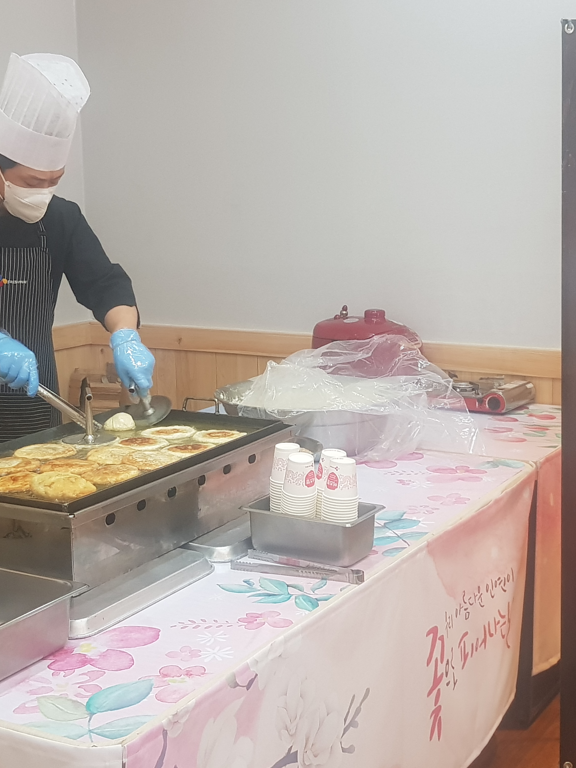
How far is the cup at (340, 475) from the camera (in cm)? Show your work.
Edges: (340, 457), (340, 499)
Actual size: about 8.1 cm
Apparent size = 499 - 457 = 42 px
Focal length: about 770 px
Depth = focal length * actual size / apparent size = 770 * 8.1 / 42 = 148.5 cm
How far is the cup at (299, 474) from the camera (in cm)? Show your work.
Edges: (299, 452), (299, 496)
Actual size: about 8.6 cm
Apparent size = 496 - 452 = 44 px
Depth = focal length * actual size / apparent size = 770 * 8.6 / 44 = 150.5 cm
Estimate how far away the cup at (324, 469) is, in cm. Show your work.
Edges: (345, 450), (317, 490)
Actual size: about 9.7 cm
Apparent size = sqrt((345 - 317)^2 + (490 - 450)^2) = 49 px
Depth = focal length * actual size / apparent size = 770 * 9.7 / 49 = 152.4 cm
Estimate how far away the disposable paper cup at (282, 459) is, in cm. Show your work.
Edges: (288, 442), (281, 483)
Actual size: about 8.5 cm
Apparent size = sqrt((288 - 281)^2 + (483 - 442)^2) = 42 px
Depth = focal length * actual size / apparent size = 770 * 8.5 / 42 = 155.8 cm
